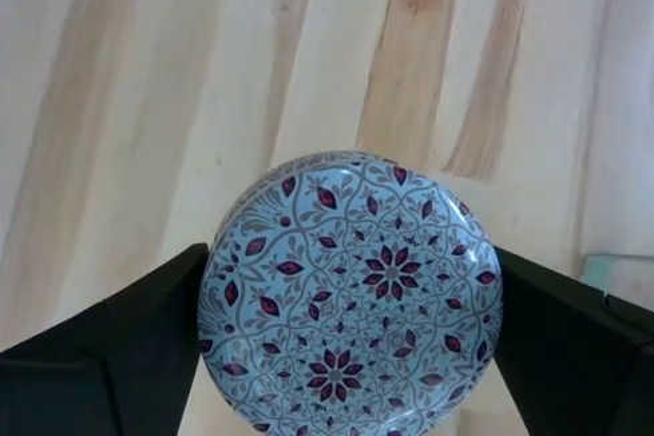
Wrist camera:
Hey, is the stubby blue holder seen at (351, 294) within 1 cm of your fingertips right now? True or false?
False.
